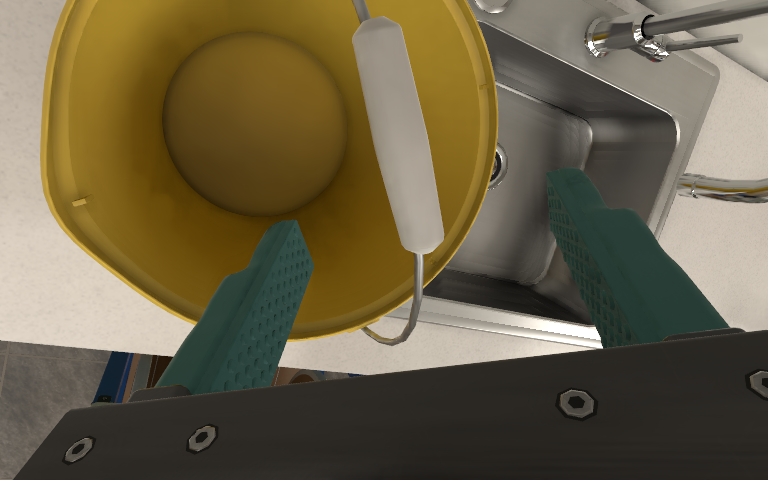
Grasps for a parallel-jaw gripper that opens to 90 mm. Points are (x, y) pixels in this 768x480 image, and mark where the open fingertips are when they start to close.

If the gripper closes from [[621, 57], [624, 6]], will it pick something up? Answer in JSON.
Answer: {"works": true}

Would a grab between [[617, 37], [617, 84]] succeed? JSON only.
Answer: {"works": false, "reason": "finger_hits_object"}

